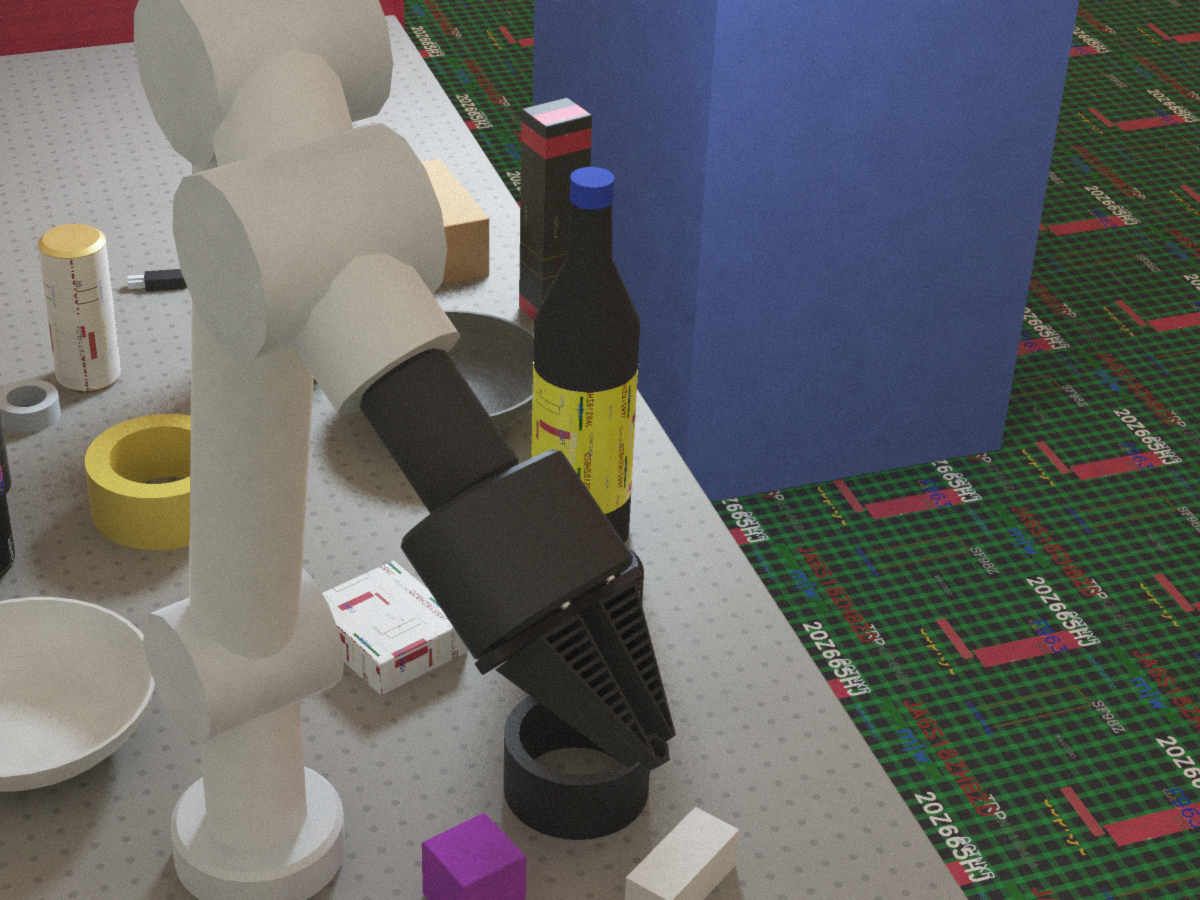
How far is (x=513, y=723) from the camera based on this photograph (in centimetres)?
135.2

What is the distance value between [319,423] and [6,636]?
0.36 meters

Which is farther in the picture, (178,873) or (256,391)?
(178,873)

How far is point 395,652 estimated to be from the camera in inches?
56.50

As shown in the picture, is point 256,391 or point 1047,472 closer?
point 256,391

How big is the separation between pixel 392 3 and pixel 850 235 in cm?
89.3

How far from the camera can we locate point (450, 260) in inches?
74.27

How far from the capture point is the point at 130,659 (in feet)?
4.66

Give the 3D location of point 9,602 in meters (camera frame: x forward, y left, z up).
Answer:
(1.438, 0.405, -0.105)

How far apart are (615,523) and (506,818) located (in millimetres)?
294

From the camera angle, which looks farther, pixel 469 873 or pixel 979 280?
pixel 979 280

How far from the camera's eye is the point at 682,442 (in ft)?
10.32

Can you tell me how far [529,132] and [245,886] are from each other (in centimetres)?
74.5

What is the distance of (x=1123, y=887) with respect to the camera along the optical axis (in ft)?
8.48

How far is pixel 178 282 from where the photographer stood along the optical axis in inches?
73.63

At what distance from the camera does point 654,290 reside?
315.5 cm

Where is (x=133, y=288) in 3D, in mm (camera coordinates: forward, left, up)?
(1868, 416, 144)
